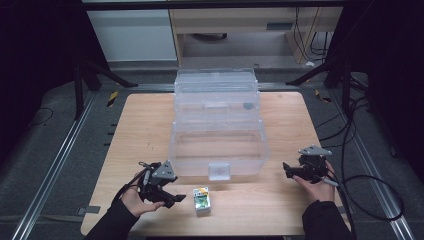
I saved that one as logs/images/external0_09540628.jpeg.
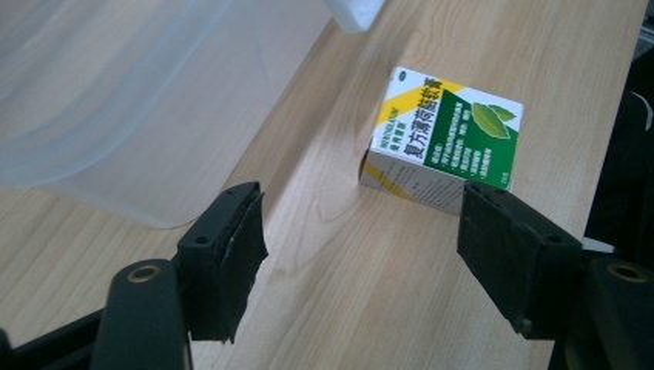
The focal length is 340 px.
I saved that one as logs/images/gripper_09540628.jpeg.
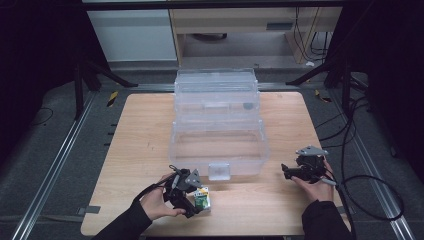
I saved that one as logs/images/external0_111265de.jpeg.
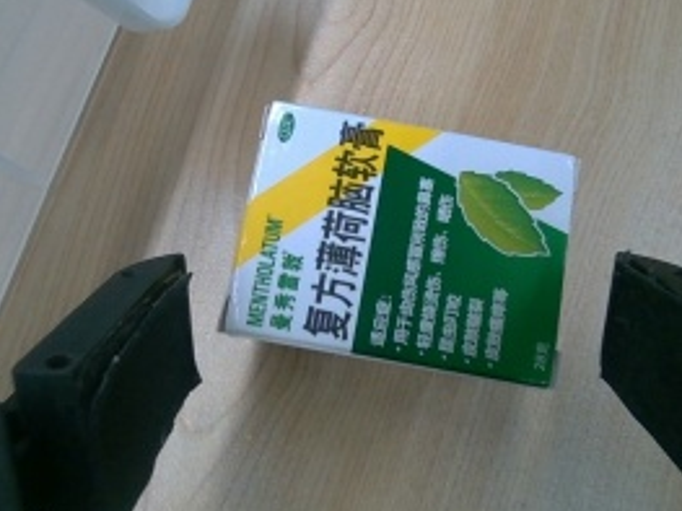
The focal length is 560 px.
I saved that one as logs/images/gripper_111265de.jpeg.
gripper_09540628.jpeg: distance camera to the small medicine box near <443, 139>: 14 cm
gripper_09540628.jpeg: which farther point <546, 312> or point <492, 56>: Point <492, 56>
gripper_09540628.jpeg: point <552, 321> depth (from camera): 7 cm
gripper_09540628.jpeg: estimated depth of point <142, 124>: 19 cm
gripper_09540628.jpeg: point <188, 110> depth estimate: 19 cm
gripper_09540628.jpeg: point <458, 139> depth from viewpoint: 15 cm
